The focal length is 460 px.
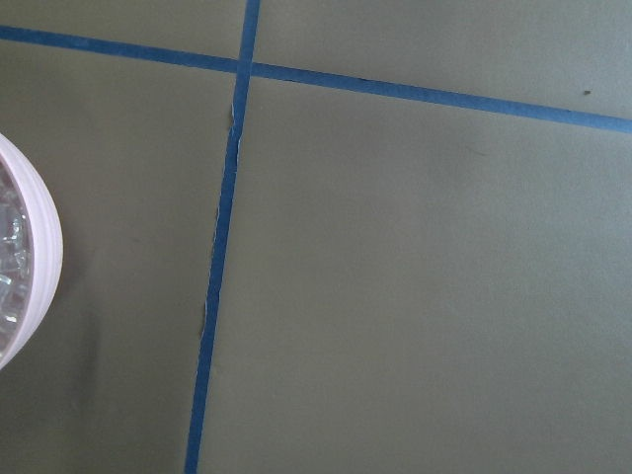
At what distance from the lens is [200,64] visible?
337 millimetres

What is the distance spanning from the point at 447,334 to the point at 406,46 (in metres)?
0.221

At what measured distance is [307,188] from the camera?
13.55 inches

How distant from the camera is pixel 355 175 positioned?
0.345 m

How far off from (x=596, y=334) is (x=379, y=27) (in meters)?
0.290

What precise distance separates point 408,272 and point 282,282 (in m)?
0.096

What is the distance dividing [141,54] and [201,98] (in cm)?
5.4

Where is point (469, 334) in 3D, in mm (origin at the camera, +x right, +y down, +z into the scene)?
(118, 77, 354)

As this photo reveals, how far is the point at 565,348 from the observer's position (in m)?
0.357

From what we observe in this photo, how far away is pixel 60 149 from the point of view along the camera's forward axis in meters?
0.337

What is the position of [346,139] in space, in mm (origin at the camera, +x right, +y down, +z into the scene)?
(22, -72, 343)

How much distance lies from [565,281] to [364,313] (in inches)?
6.22

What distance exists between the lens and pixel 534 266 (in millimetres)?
353

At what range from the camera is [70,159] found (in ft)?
1.106

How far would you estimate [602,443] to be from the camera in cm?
36.1

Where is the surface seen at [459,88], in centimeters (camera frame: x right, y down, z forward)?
(10.7, -11.1, 34.4)

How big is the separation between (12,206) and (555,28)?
40.2 centimetres

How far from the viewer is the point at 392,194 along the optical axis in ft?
1.137
